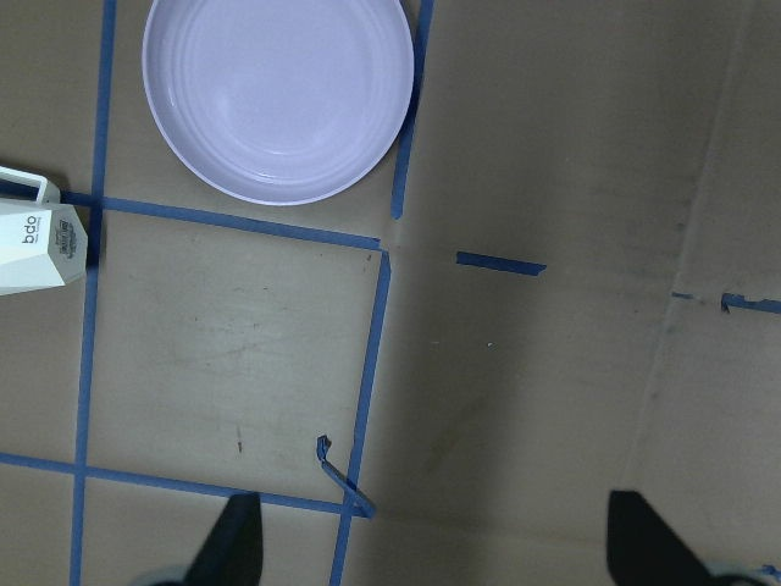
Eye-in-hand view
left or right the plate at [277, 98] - Left.
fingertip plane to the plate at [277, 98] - 0.30 m.
